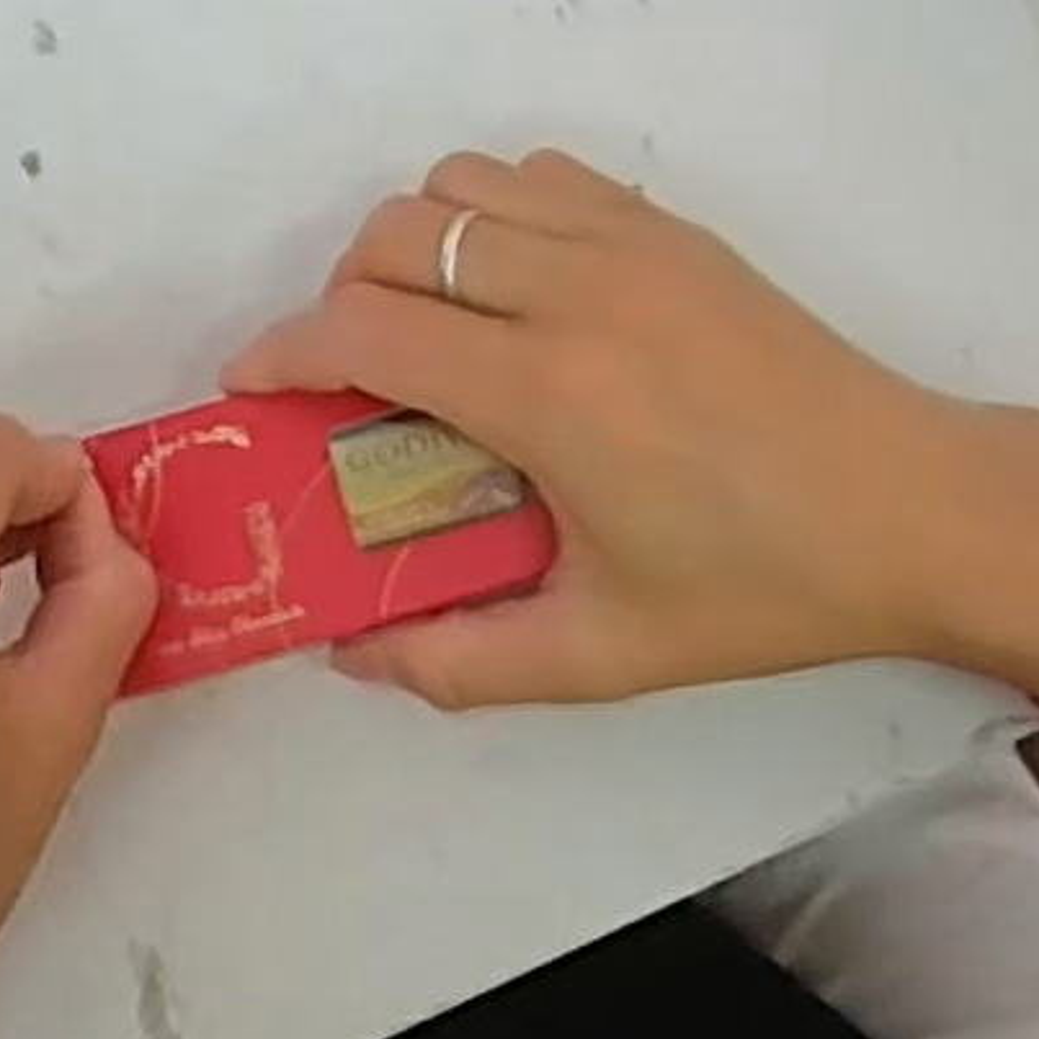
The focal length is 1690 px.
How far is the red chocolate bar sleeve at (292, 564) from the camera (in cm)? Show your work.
Edge pixels: (131, 662), (557, 549)
Real size ~ 8.4 cm
Size in pixels = sqrt((557 - 131)**2 + (662 - 549)**2) = 441 px
Depth = focal length * real size / size in pixels = 1690 * 8.4 / 441 = 32.2 cm
